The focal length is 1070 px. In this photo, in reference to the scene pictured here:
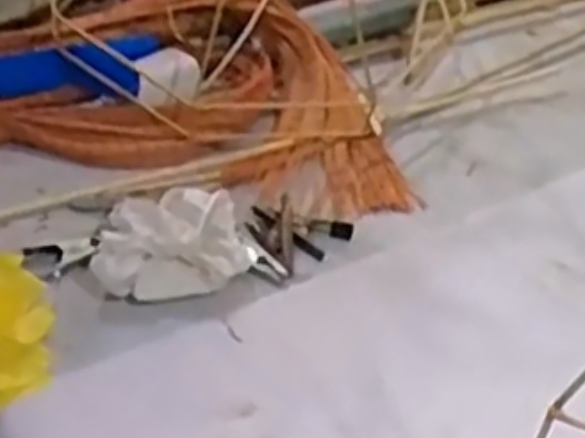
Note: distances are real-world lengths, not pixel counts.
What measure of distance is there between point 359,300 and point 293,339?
0.057 metres

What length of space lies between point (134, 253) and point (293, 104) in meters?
0.237

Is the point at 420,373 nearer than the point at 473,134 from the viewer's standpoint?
Yes

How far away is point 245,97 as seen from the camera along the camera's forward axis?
82.3 centimetres

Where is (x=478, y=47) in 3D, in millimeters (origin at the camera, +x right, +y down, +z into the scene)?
(160, -148, 939)

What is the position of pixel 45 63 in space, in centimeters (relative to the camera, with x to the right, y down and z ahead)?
(-19.7, -12.5, 84.3)

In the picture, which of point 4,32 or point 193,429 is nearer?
point 193,429

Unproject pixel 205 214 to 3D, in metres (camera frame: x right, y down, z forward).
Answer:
(-0.054, -0.003, 0.665)

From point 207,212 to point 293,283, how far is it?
71 millimetres

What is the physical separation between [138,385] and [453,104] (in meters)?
0.398

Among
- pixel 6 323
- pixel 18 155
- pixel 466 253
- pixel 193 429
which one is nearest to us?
pixel 193 429

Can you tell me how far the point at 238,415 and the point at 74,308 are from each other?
14.2 centimetres

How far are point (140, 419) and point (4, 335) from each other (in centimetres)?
11.1

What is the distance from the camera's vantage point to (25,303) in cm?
64.0

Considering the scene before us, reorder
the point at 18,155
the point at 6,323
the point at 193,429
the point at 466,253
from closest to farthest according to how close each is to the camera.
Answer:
the point at 193,429 < the point at 6,323 < the point at 466,253 < the point at 18,155

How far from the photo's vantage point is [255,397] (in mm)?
585

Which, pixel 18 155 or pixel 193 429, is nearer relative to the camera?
pixel 193 429

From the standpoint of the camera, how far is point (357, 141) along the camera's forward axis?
31.61 inches

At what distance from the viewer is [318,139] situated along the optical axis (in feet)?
2.633

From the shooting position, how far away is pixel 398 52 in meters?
0.951

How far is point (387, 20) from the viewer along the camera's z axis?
0.960m

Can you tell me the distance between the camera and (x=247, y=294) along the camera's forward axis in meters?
0.665

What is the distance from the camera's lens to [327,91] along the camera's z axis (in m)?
0.829
